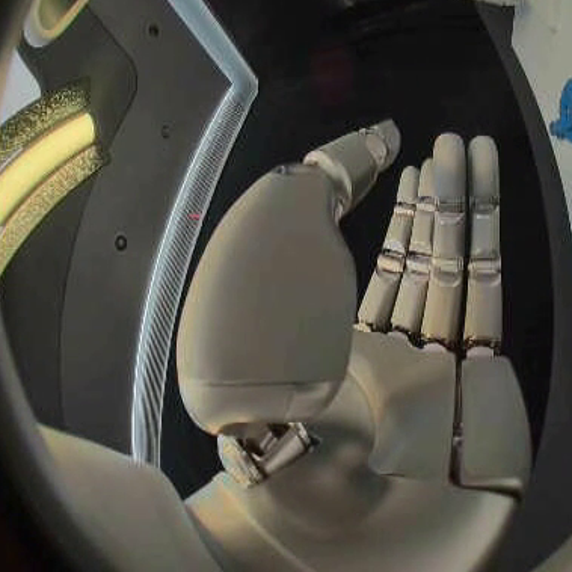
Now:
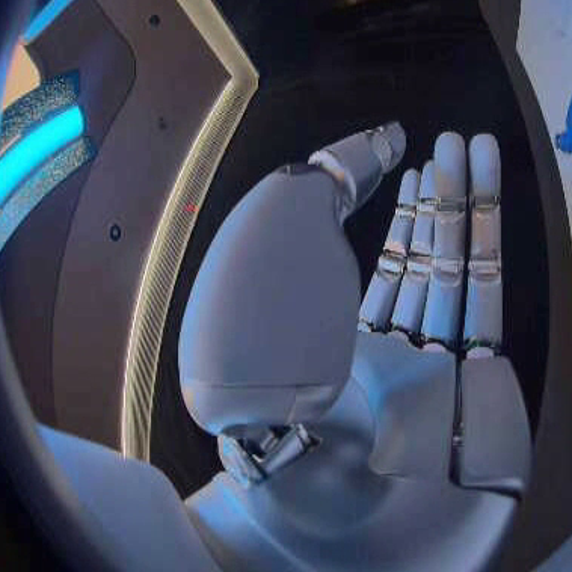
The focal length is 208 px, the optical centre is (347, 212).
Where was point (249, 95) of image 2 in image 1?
[249, 102]
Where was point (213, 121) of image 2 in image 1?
[214, 128]
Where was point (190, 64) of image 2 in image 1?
[190, 72]
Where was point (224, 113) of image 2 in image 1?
[225, 121]
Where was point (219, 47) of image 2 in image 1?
[218, 55]
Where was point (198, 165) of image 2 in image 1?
[201, 172]
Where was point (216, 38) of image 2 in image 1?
[215, 46]
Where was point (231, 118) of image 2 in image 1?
[232, 125]
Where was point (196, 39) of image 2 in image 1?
[195, 48]
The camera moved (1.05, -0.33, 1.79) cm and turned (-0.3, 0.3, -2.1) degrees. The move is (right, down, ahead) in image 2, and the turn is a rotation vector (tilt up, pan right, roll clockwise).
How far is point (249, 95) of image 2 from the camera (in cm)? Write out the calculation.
Match in image 1: (249, 102)
Lens distortion: too large to triangulate
Estimated depth ~ 153.6 cm
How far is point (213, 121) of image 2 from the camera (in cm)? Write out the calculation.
Match in image 1: (214, 128)
Lens distortion: too large to triangulate
Estimated depth ~ 135.6 cm
